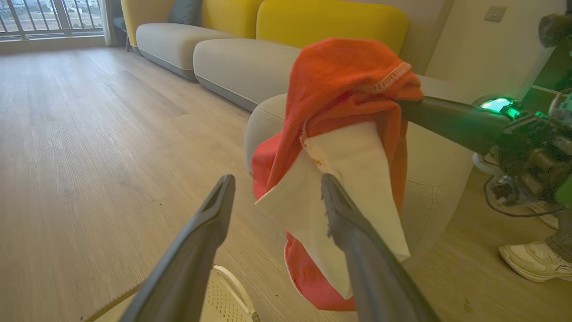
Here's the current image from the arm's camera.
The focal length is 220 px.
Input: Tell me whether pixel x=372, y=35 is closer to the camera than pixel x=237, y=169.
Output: no
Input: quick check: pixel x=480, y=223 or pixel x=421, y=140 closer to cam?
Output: pixel x=421, y=140
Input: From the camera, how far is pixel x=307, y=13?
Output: ~1.495 meters
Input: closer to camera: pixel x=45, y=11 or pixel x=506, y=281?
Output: pixel x=506, y=281
